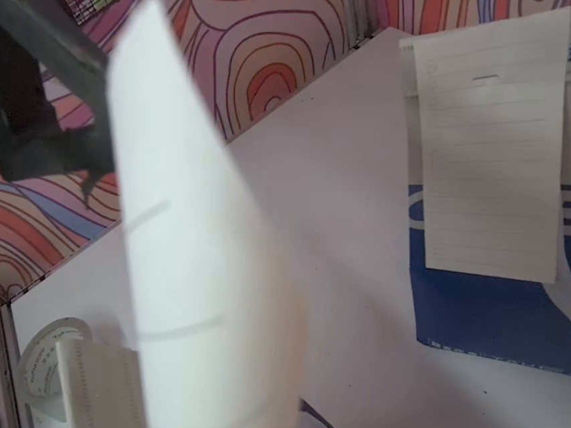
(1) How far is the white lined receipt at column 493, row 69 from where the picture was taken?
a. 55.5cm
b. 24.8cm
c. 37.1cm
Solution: b. 24.8cm
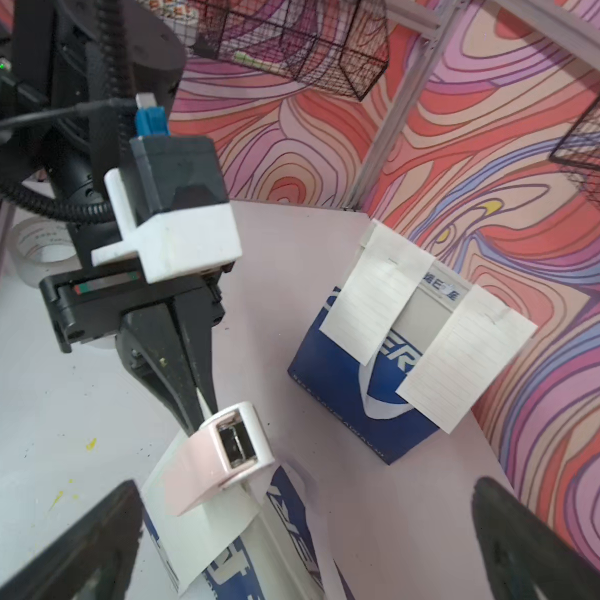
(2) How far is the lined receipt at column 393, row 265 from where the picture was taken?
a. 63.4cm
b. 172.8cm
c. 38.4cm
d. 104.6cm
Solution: c. 38.4cm
